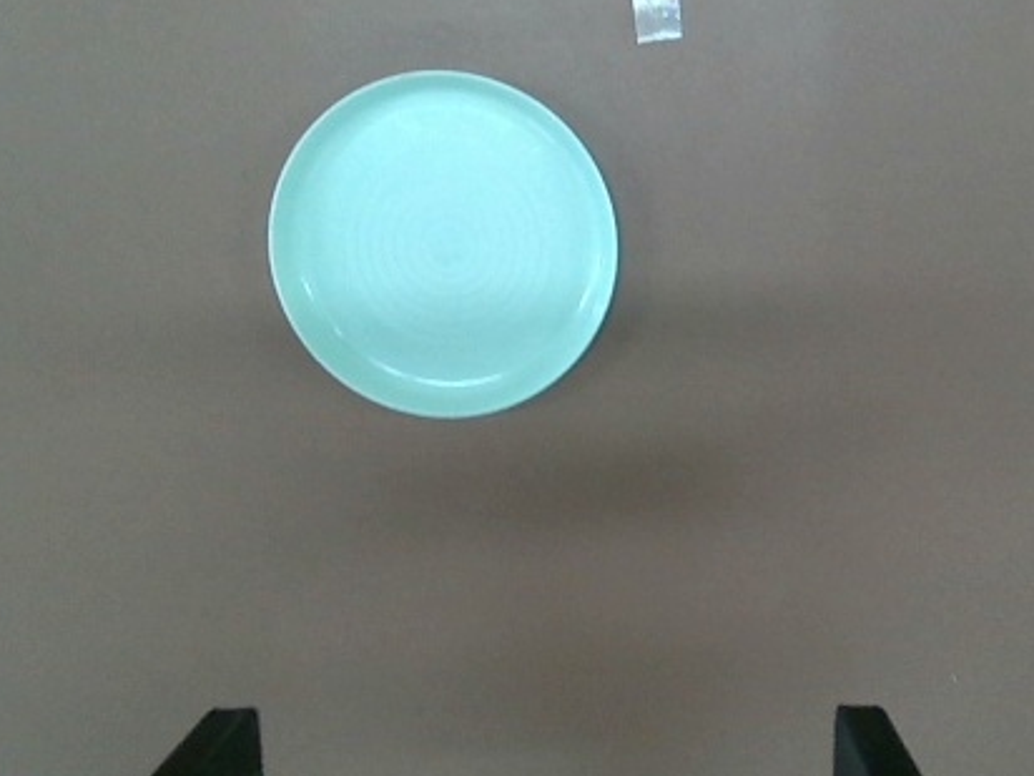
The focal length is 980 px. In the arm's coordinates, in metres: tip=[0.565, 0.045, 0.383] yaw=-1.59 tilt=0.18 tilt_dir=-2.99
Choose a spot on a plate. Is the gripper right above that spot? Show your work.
Plate: pixel (442, 237)
Going straight down, the gripper lands at: (569, 292)
Error right in the picture ≈ -0.068 m
Error up in the picture ≈ 0.033 m
Picture right, in the arm's axes = (cos(yaw), sin(yaw)) = (cos(-1.59), sin(-1.59)) = (-0.019, -1.000)
Picture up, in the arm's axes = (-sin(yaw), cos(yaw)) = (1.000, -0.019)
Move = error right × picture right + error up × picture up = -0.068 × (-0.019, -1.000) + 0.033 × (1.000, -0.019) = (0.034, 0.067) m
Goal = tip + move = (0.565, 0.045) + (0.034, 0.067) = (0.599, 0.112) m
Length of the move = √(0.034² + 0.067²) = 0.075 m
Lined up (within 0.02 m)? 0.075 ≥ 0.02, so no
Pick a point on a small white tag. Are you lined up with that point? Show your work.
Small white tag: pixel (656, 1)
Going straight down, the gripper lands at: (569, 292)
Error right in the picture ≈ 0.050 m
Error up in the picture ≈ 0.153 m
Picture right, in the arm's axes = (cos(yaw), sin(yaw)) = (cos(-1.59), sin(-1.59)) = (-0.019, -1.000)
Picture up, in the arm's axes = (-sin(yaw), cos(yaw)) = (1.000, -0.019)
Move = error right × picture right + error up × picture up = 0.050 × (-0.019, -1.000) + 0.153 × (1.000, -0.019) = (0.152, -0.053) m
Goal = tip + move = (0.565, 0.045) + (0.152, -0.053) = (0.717, -0.008) m
Length of the move = √(0.152² + (-0.053)²) = 0.161 m
Lined up (within 0.02 m)? 0.161 ≥ 0.02, so no
